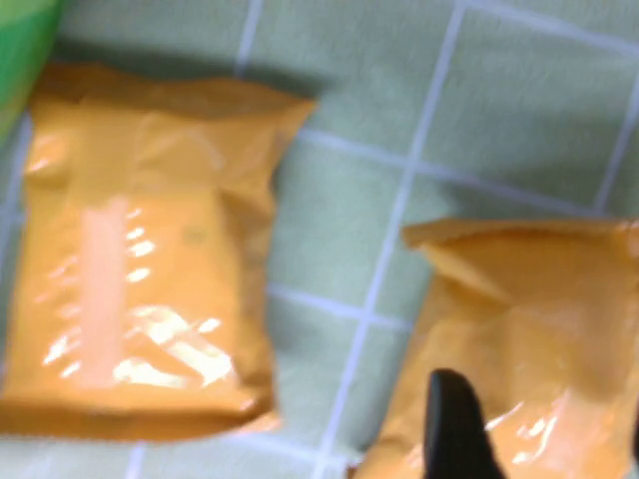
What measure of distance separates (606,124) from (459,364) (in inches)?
2.96

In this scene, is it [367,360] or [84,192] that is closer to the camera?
[84,192]

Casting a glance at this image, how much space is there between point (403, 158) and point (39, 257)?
0.303ft

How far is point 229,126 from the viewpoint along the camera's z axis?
0.461 ft

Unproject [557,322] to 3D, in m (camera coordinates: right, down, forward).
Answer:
(0.051, 0.015, 0.131)

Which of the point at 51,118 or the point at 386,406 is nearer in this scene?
the point at 51,118

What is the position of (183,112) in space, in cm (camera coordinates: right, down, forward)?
(-3.1, -3.3, 14.1)

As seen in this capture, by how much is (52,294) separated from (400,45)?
0.345 ft

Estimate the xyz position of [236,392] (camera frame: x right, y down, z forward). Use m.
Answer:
(-0.019, 0.033, 0.143)

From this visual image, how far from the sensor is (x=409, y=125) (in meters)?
0.158

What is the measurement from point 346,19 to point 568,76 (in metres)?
0.059

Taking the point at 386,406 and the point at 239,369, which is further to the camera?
the point at 386,406

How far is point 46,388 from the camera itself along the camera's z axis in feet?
0.479

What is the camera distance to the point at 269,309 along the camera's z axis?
0.162 m

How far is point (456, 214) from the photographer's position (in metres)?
0.160

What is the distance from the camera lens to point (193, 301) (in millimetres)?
138

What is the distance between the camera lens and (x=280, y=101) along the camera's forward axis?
0.149 m

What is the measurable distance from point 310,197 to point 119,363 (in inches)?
2.46

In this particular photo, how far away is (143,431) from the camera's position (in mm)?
145

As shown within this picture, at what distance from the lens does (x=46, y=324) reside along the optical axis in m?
0.143

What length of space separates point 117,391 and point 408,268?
7.9 centimetres
